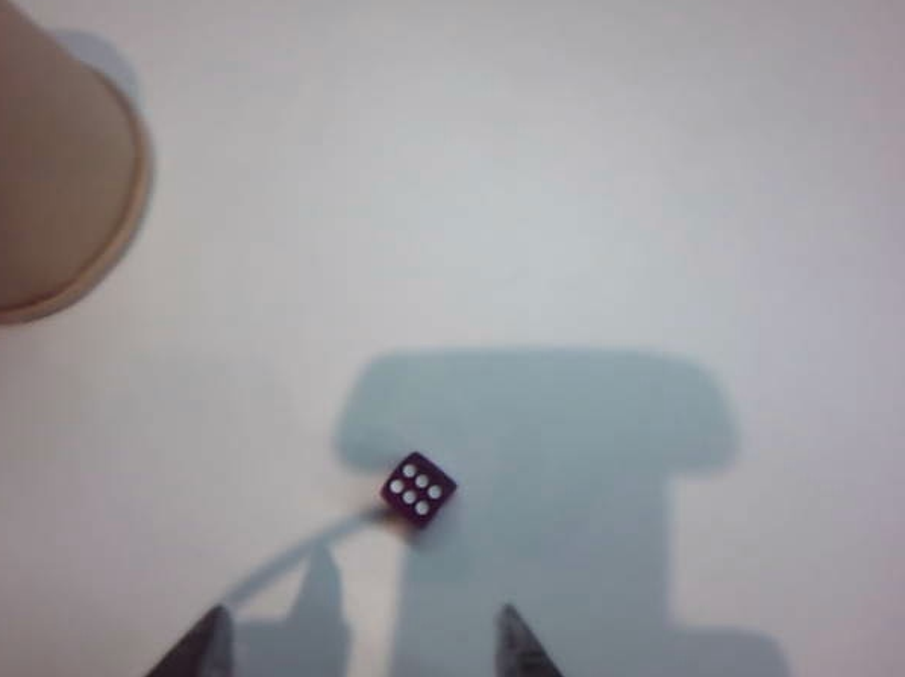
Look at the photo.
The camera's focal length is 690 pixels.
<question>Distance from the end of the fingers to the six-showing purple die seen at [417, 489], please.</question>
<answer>43 mm</answer>
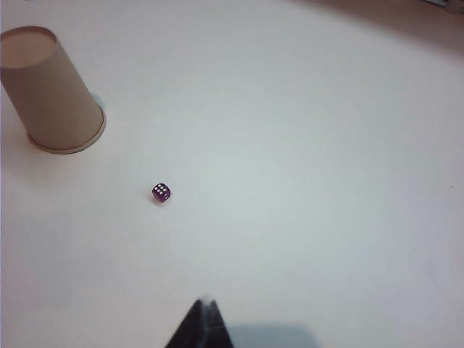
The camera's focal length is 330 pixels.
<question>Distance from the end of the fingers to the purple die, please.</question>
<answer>203 mm</answer>
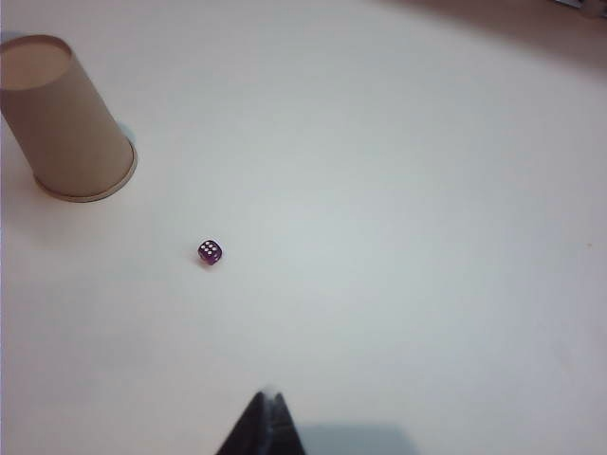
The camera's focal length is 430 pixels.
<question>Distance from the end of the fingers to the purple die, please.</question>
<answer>203 mm</answer>
